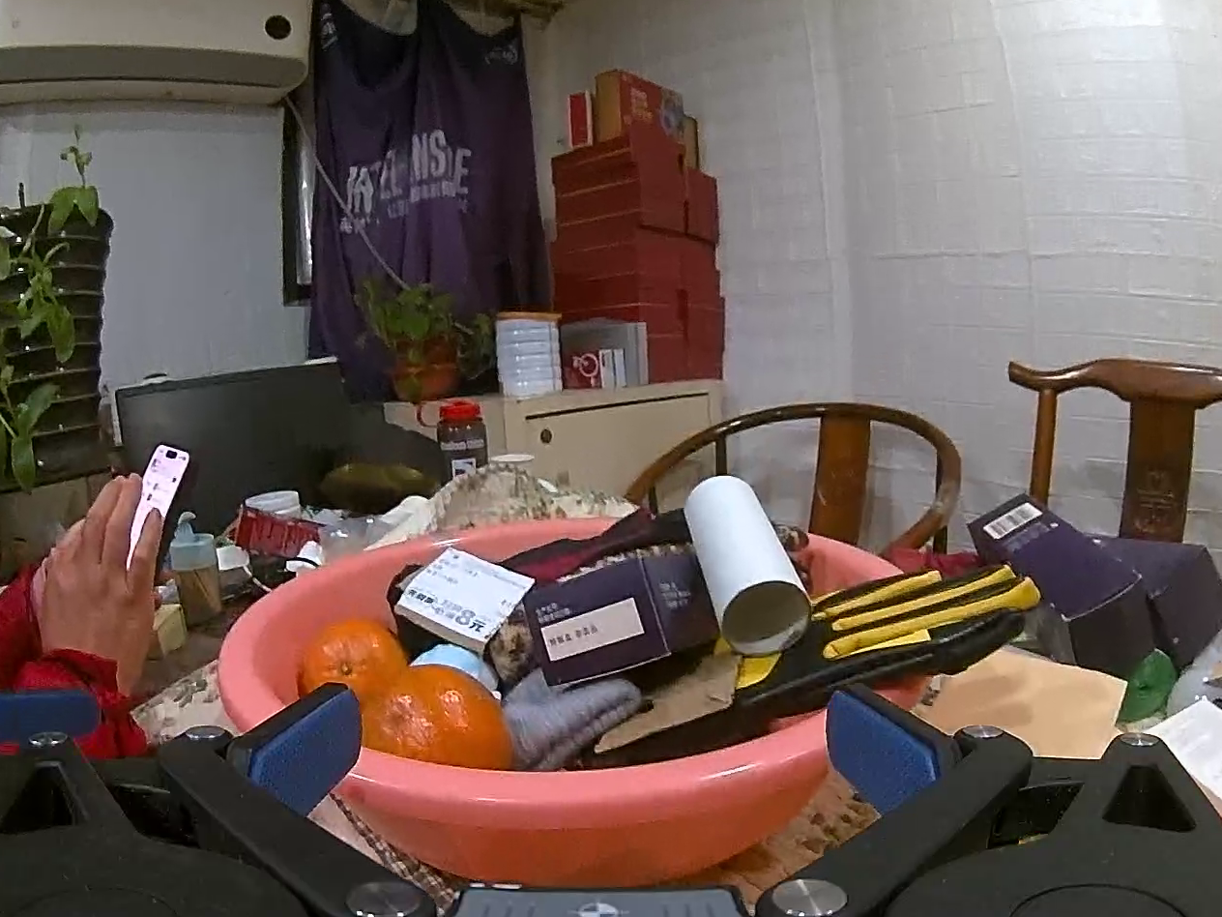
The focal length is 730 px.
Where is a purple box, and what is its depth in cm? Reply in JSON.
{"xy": [622, 615], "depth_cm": 29.1}
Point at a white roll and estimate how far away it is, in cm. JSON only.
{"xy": [761, 603], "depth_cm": 29.5}
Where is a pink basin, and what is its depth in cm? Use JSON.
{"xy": [573, 846], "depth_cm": 22.5}
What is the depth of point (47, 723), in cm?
17.5
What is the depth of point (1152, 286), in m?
0.988
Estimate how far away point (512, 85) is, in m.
1.768
